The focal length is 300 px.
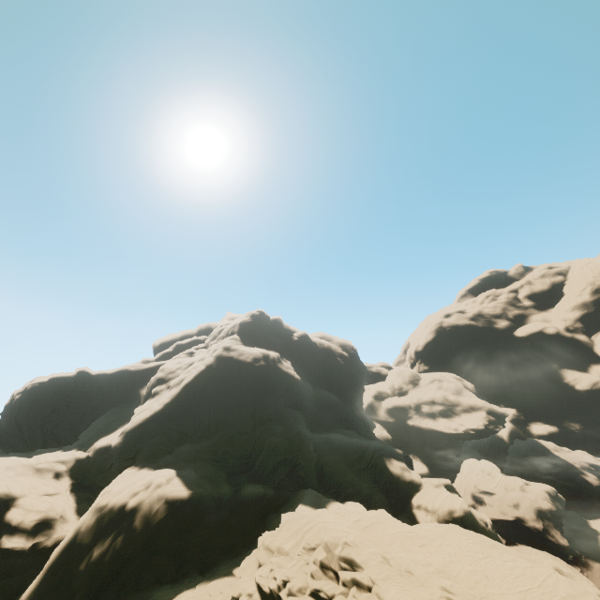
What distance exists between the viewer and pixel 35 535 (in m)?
24.8

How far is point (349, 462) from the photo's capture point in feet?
137

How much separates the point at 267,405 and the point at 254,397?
267 centimetres

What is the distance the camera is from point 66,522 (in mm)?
27578

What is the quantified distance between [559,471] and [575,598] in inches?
2141

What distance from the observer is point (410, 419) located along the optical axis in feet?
261

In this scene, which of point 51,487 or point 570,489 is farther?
point 570,489

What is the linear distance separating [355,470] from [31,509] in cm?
3468

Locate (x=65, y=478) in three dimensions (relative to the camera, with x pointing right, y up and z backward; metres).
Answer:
(-25.10, -19.09, -32.06)

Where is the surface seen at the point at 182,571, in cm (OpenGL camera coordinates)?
(-951, -2194, -2425)

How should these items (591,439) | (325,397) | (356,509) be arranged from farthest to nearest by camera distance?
(591,439), (325,397), (356,509)

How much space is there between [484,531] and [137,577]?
3382cm

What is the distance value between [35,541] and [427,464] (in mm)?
72062

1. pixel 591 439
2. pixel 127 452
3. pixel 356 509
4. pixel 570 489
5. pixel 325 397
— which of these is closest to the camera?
pixel 356 509

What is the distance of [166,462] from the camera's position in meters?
32.3

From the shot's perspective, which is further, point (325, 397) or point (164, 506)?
point (325, 397)

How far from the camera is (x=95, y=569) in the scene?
2228 centimetres

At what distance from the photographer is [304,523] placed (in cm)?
2308

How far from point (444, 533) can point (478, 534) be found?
182 inches

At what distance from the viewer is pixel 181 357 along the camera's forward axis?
52.7m

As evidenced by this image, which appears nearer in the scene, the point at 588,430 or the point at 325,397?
the point at 325,397

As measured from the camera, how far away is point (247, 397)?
40250 millimetres

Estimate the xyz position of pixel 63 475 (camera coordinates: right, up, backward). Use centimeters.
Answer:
(-2540, -1886, -3219)
